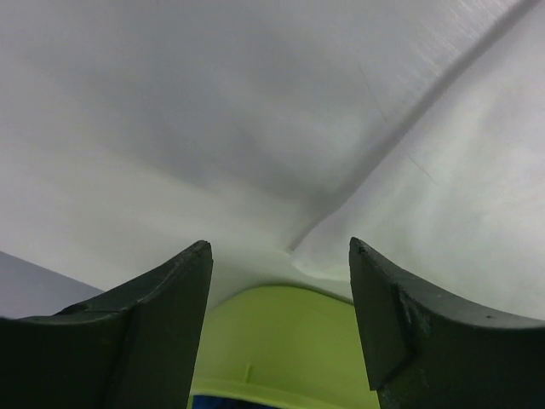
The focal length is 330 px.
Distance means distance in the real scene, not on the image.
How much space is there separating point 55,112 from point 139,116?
0.144 ft

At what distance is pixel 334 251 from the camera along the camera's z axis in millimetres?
194

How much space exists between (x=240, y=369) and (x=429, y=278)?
121mm

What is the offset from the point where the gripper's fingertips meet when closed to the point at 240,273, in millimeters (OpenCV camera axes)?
(-27, 29, 88)

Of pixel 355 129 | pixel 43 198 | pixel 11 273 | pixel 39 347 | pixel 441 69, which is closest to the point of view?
pixel 39 347

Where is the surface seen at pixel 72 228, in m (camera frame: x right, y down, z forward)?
(-0.148, 0.017, 0.240)

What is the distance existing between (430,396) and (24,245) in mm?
328

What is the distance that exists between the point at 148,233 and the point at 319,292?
0.125 meters

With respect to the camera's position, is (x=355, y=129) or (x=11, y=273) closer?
(x=355, y=129)

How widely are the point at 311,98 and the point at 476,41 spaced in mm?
53

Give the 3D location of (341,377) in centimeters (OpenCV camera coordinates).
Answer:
(3.6, 9.7, 18.5)

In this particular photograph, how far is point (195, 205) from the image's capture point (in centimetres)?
18.7

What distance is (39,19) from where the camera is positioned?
0.390 ft

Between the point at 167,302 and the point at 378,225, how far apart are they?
11.4 centimetres

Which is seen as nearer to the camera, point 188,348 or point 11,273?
point 188,348

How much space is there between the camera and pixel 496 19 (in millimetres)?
91

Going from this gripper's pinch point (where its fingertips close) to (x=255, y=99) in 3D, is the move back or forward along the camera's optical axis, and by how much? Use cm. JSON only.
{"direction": "back", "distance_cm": 2.2}

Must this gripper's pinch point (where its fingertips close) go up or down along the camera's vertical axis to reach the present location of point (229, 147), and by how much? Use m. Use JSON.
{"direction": "up", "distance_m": 0.045}

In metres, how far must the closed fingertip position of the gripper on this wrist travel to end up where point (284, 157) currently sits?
0.040

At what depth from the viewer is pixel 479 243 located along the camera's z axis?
0.539ft

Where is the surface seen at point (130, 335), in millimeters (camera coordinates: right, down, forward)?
(-31, 28, 70)

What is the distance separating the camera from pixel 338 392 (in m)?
0.178

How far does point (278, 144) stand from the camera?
0.141 metres

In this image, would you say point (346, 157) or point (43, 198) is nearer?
point (346, 157)

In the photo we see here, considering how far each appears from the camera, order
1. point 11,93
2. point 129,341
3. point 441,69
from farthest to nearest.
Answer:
point 11,93 > point 441,69 > point 129,341

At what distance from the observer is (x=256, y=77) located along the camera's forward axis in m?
0.120

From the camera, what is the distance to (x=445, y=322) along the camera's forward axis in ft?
0.200
